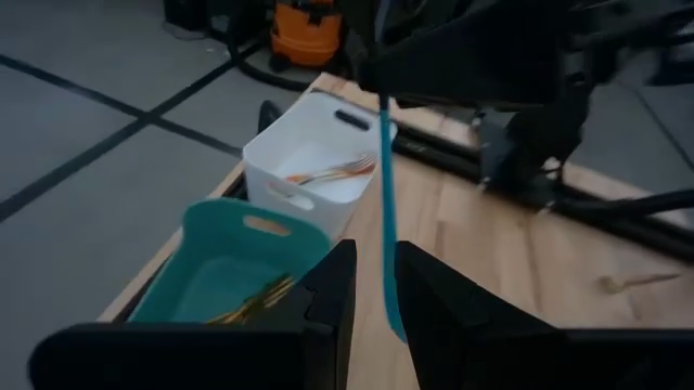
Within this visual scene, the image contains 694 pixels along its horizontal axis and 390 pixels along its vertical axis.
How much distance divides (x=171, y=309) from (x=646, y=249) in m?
0.686

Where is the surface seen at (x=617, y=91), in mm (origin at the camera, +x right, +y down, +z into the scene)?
(2754, -1097, 3564)

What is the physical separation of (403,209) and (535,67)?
0.359 metres

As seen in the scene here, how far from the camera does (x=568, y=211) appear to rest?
0.564m

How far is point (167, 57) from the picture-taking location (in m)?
2.225

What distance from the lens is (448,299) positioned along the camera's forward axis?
68 mm

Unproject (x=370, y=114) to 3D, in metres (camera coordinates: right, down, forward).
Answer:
(0.030, -0.121, 0.506)

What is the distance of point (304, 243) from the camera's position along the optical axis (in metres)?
0.348

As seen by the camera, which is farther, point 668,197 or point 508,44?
point 668,197

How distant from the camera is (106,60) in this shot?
2.048 metres

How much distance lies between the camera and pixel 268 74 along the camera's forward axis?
227.0 centimetres

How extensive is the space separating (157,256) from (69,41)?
8.227ft

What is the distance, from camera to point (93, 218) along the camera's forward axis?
1287mm

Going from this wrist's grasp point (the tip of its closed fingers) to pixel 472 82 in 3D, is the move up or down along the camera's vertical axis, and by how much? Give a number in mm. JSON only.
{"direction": "up", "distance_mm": 67}

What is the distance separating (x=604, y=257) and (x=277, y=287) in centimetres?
48.8

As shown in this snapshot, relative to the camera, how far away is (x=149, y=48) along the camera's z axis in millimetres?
2260

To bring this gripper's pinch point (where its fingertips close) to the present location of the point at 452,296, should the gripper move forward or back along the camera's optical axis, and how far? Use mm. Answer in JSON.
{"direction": "back", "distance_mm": 41}

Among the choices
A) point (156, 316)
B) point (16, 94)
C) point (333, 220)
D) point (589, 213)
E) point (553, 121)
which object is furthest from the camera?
point (16, 94)

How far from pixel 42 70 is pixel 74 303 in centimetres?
148.4

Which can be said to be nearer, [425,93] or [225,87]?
[425,93]

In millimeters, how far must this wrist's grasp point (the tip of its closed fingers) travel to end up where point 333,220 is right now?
279

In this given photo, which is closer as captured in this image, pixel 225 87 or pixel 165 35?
pixel 225 87

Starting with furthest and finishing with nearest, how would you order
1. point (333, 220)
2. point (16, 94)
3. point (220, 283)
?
1. point (16, 94)
2. point (333, 220)
3. point (220, 283)

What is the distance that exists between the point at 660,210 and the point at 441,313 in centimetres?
63.4

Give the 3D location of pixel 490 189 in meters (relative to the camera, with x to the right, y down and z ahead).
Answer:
(0.229, -0.015, 0.568)

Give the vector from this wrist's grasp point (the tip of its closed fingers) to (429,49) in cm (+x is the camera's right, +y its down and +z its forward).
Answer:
(2.2, -7.9, 3.0)

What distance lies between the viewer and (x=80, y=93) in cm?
178.5
